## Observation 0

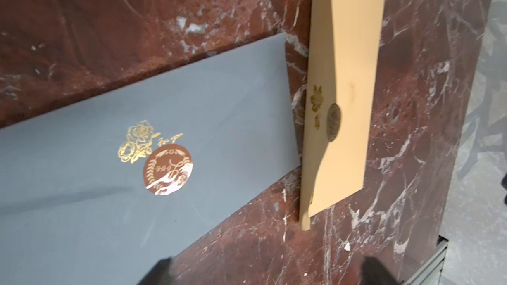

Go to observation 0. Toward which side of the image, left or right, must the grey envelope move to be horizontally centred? right
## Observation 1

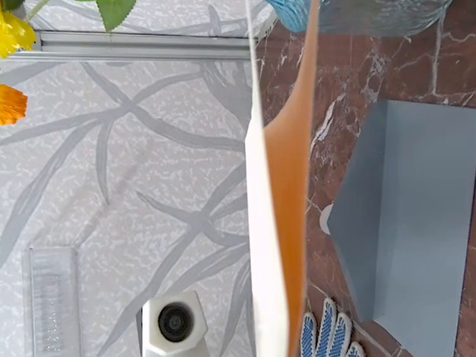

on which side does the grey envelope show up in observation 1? right
